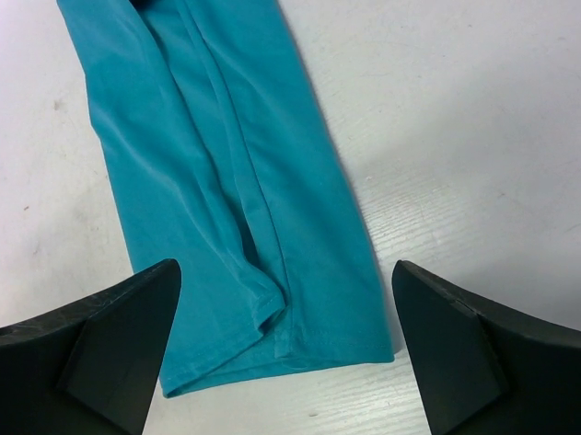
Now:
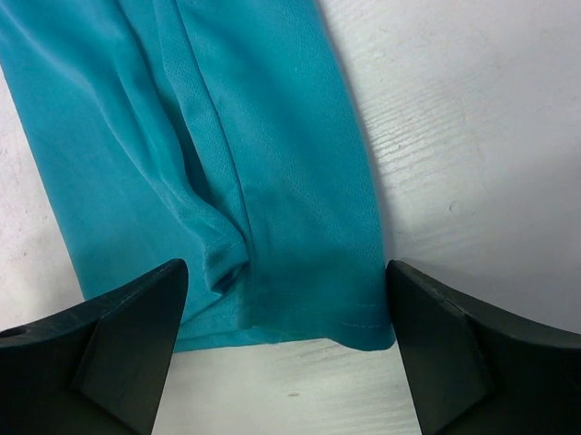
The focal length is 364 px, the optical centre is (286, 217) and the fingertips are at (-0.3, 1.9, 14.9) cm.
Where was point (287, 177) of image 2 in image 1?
[316, 251]
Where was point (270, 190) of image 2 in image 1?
[303, 260]
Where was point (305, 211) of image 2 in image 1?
[328, 274]
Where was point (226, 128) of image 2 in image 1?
[274, 219]
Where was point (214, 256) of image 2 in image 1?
[261, 304]
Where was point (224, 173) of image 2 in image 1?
[271, 248]
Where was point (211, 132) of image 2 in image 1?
[263, 221]
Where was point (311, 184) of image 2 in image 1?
[333, 255]
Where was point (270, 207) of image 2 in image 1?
[303, 271]
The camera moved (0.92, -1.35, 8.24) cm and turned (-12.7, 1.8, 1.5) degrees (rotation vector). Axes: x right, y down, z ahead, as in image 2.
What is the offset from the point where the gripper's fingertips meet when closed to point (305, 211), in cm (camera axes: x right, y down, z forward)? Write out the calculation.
In image 1: (328, 274)
Lens distortion: small
With the camera's turn undone = (328, 274) rotated by (12.7, -1.8, -1.5) degrees = (316, 192)
Shift in y = 192 - 211 = -19 px
Pixels from centre = 192 - 217 = -25 px
Depth = (focal length × move down - pixels from centre × move ahead) / shift = (364 × (-1.35) - (-25) × 8.24) / (-19) = (-491.4 - (-206)) / (-19) = -285.4 / (-19) = 15.0 cm
Right of the camera = (x - centre x) × depth / focal length = (305 - 286) × 15.0 / 364 = 0.8 cm
Down from the camera = (y - centre y) × depth / focal length = (211 - 217) × 15.0 / 364 = -0.2 cm
Offset = (right, down, depth) - fingertips = (0.8, -0.2, 15.0) - (-0.3, 1.9, 14.9) = (1.1, -2.1, 0.1) cm
Is that point where the fingertips would close? no
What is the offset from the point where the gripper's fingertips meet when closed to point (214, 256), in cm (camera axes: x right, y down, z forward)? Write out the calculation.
In image 1: (261, 304)
Lens distortion: small
With the camera's turn undone = (261, 304) rotated by (12.7, -1.8, -1.5) degrees = (251, 223)
Shift in x = 251 - 214 = 37 px
Pixels from centre = 251 - 286 = -35 px
Depth = (focal length × move right - pixels from centre × move ahead) / shift = (364 × 0.92 - (-35) × 8.24) / 37 = (334.88 - (-288.4)) / 37 = 623.28 / 37 = 16.8 cm
Right of the camera = (x - centre x) × depth / focal length = (214 - 286) × 16.8 / 364 = -3.3 cm
Down from the camera = (y - centre y) × depth / focal length = (256 - 217) × 16.8 / 364 = 1.8 cm
Offset = (right, down, depth) - fingertips = (-3.3, 1.8, 16.8) - (-0.3, 1.9, 14.9) = (-3.0, -0.1, 1.9) cm
Is that point where the fingertips would close? maybe
